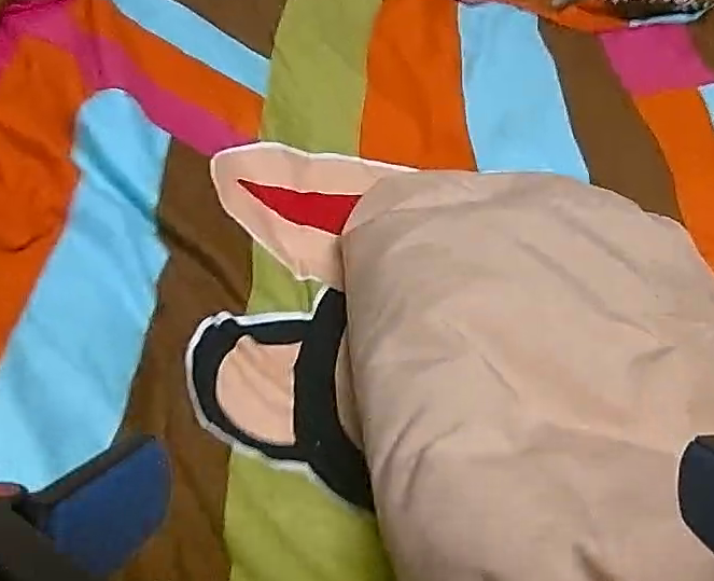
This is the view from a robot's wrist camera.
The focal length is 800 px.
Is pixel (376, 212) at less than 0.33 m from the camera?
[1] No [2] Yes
1
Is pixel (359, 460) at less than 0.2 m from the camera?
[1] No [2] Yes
1
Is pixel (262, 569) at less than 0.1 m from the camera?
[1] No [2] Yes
1
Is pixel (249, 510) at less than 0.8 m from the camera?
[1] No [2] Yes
2
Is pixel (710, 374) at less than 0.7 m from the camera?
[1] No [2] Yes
2
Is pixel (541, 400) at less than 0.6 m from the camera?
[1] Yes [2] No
1
